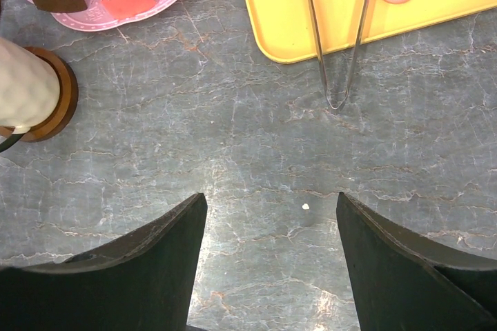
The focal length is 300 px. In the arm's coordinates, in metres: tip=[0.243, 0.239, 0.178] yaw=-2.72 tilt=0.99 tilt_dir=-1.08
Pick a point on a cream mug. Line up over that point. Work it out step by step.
Cream mug: pixel (21, 79)
Going straight down, the gripper lands at: (288, 198)
Error right in the picture ≈ -0.254 m
Error up in the picture ≈ 0.117 m
Picture right, in the arm's axes = (cos(yaw), sin(yaw)) = (cos(-2.72), sin(-2.72)) = (-0.912, -0.409)
Picture up, in the arm's axes = (-sin(yaw), cos(yaw)) = (0.409, -0.912)
Move = error right × picture right + error up × picture up = -0.254 × (-0.912, -0.409) + 0.117 × (0.409, -0.912) = (0.280, -0.003) m
Target = tip + move = (0.243, 0.239) + (0.280, -0.003) = (0.523, 0.236) m
Distance to move = √(0.280² + (-0.003)²) = 0.280 m
Lined up before moving (within 0.02 m)? 0.280 ≥ 0.02, so no
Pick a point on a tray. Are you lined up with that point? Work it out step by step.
Tray: pixel (279, 17)
Going straight down, the gripper lands at: (288, 198)
Error right in the picture ≈ -0.007 m
Error up in the picture ≈ 0.198 m
Picture right, in the arm's axes = (cos(yaw), sin(yaw)) = (cos(-2.72), sin(-2.72)) = (-0.912, -0.409)
Picture up, in the arm's axes = (-sin(yaw), cos(yaw)) = (0.409, -0.912)
Move = error right × picture right + error up × picture up = -0.007 × (-0.912, -0.409) + 0.198 × (0.409, -0.912) = (0.087, -0.178) m
Target = tip + move = (0.243, 0.239) + (0.087, -0.178) = (0.330, 0.061) m
Distance to move = √(0.087² + (-0.178)²) = 0.198 m
Lined up (within 0.02 m)? 0.198 ≥ 0.02, so no
